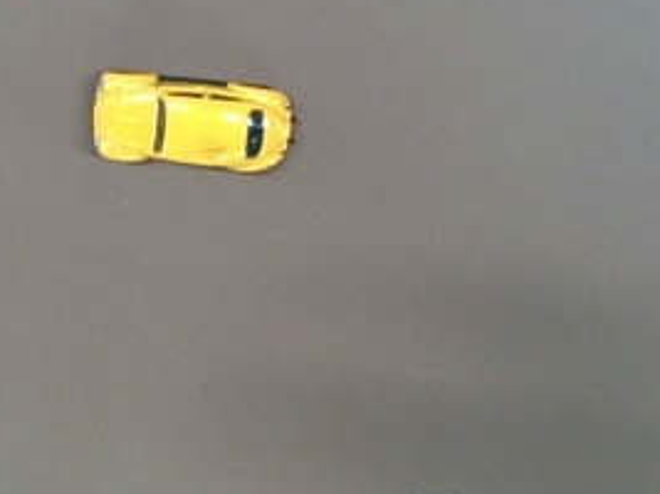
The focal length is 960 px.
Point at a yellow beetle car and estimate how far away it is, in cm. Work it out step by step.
Pixel: (152, 117)
Edges: (95, 114), (290, 131)
Apparent size = √((290 − 95)² + (131 − 114)²) = 196 px
Real size ≈ 10.3 cm
Depth = focal length × real size ÷ apparent size = 960 × 10.3 ÷ 196 = 50.4 cm
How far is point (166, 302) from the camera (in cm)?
55.2
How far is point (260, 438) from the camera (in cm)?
56.7
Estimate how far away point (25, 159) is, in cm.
53.7
